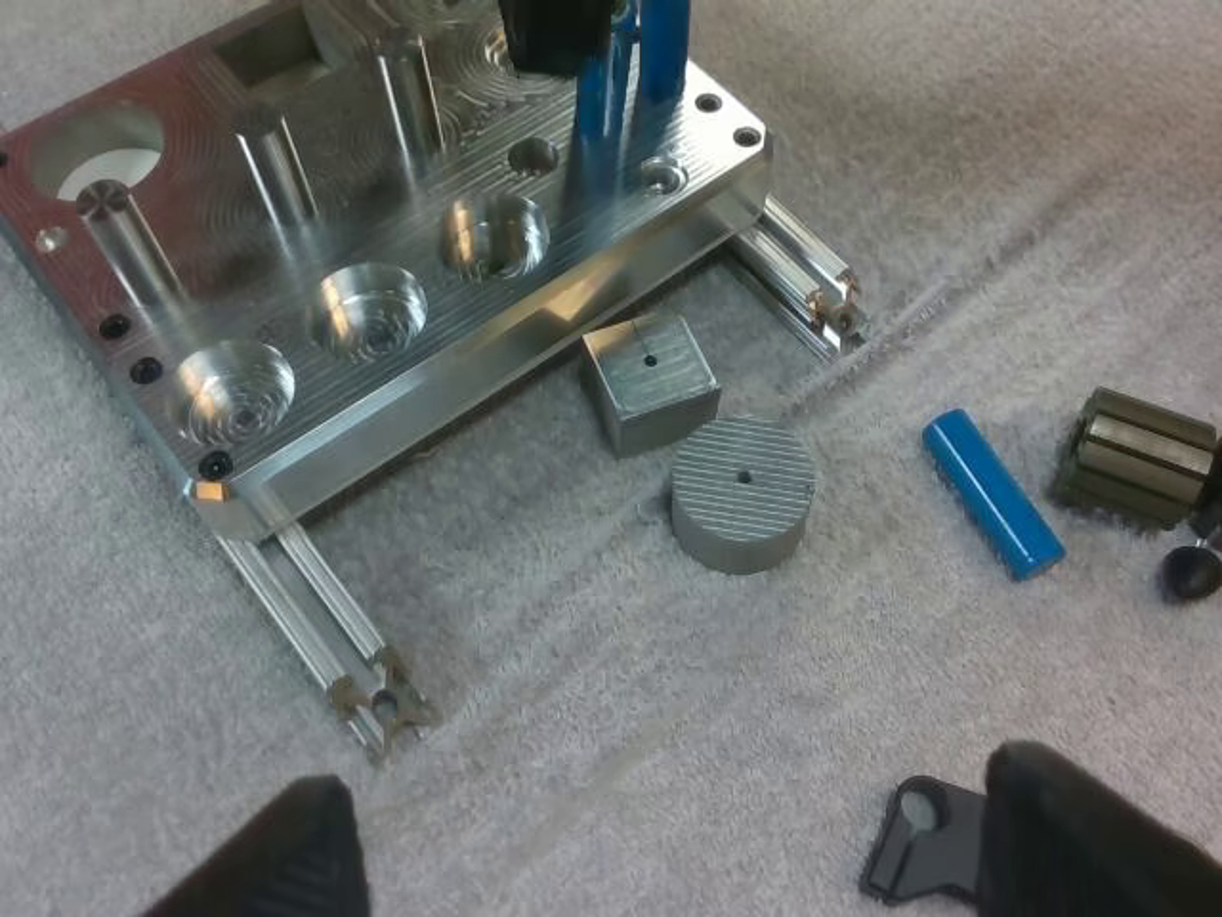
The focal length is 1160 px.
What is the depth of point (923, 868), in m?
0.353
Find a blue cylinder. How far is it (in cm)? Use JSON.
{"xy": [1007, 516], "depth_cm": 40.7}
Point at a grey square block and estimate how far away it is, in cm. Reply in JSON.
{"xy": [655, 390], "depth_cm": 41.4}
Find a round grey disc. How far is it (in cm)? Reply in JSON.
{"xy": [745, 472], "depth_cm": 40.0}
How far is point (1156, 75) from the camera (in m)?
0.526
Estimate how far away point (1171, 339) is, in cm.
45.9
